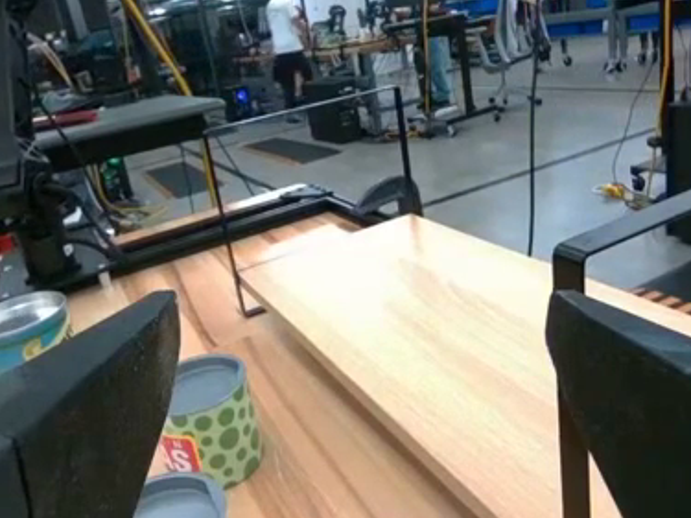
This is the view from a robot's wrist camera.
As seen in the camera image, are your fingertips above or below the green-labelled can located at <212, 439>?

Above

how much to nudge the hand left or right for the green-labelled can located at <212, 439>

3 in to the left

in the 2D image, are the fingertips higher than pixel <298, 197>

No

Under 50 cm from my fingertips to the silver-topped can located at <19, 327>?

Yes

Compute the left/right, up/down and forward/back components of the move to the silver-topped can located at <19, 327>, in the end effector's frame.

8 in to the left, 6 in down, 10 in forward

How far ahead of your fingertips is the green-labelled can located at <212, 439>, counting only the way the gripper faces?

7 in

